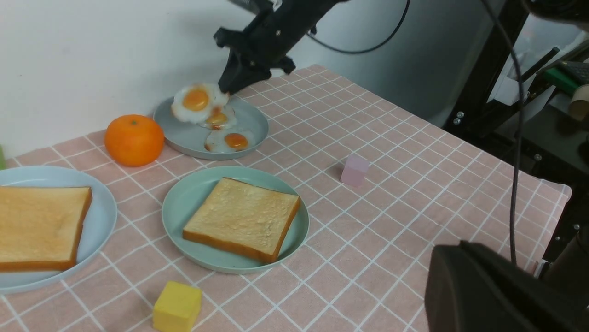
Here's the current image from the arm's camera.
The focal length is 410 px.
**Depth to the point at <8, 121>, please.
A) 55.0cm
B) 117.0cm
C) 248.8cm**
A

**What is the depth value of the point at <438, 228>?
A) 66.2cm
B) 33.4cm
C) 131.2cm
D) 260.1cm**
A

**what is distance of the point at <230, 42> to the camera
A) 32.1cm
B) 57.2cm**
B

